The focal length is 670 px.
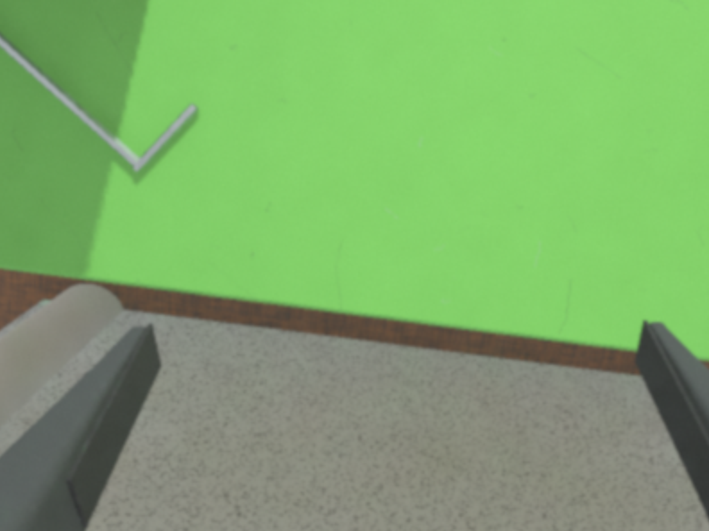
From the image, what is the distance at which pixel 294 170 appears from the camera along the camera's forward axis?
0.23m

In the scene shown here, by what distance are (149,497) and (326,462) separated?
0.515ft

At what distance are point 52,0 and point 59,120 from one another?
0.04 meters

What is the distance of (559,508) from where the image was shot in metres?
0.61

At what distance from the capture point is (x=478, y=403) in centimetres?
78.2

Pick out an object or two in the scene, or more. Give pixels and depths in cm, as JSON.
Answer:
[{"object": "hex key", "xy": [63, 93], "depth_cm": 22.2}]

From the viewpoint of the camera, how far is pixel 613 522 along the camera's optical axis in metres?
0.60

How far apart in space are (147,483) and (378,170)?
1.530 feet

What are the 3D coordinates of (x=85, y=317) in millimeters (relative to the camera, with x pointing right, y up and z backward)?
(-316, -60, -837)

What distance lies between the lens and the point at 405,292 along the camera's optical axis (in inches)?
9.39

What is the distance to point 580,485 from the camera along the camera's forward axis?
651 millimetres

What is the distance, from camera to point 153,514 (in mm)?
564

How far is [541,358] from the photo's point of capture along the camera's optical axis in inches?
35.32

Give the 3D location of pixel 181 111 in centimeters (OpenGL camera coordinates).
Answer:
(-5.6, 5.0, -22.4)
